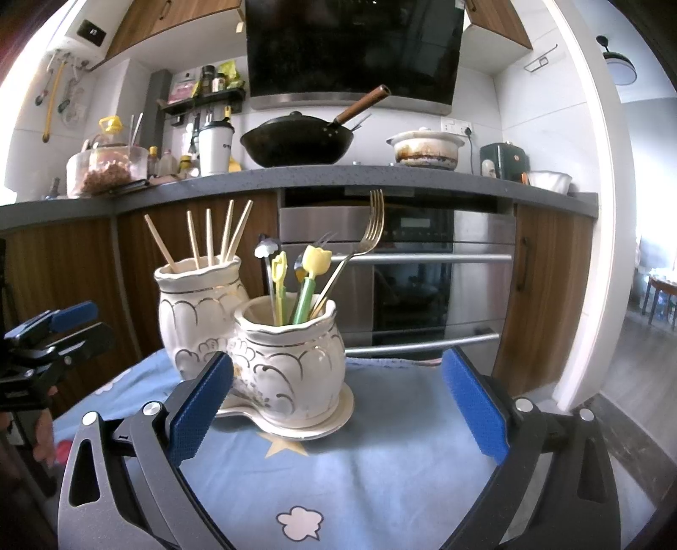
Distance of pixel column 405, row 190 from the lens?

64.2 cm

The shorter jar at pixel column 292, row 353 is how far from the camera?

17.3 cm

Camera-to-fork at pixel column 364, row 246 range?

22.2 cm

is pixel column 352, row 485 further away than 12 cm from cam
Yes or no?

yes

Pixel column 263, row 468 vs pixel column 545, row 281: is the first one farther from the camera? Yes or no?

no

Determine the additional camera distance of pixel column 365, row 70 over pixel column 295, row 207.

28.9 cm

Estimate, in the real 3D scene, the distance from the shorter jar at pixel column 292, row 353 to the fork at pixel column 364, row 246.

10.8 cm

